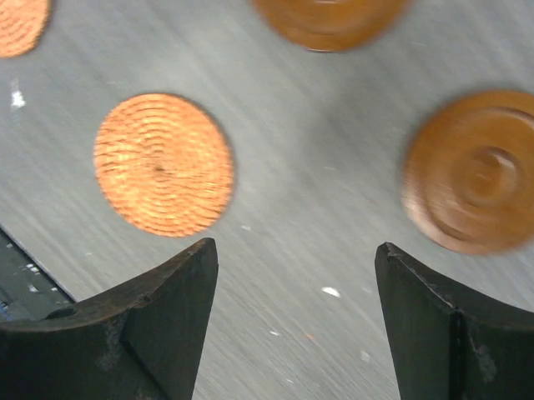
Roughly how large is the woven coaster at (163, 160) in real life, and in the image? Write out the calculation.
Real span ≈ 10.6 cm
Edge pixels: (163, 94), (163, 235)
Apparent span = 235 - 94 = 141 px
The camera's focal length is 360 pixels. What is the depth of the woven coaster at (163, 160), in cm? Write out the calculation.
Distance from the camera = focal length * real span / apparent span = 360 * 10.6 / 141 = 27.1 cm
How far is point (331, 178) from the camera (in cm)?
25.6
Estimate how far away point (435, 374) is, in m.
0.085
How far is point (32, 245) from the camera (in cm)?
30.7
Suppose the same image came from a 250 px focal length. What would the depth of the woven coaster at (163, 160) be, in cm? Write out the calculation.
Distance from the camera = focal length * real span / apparent span = 250 * 10.6 / 141 = 18.8 cm
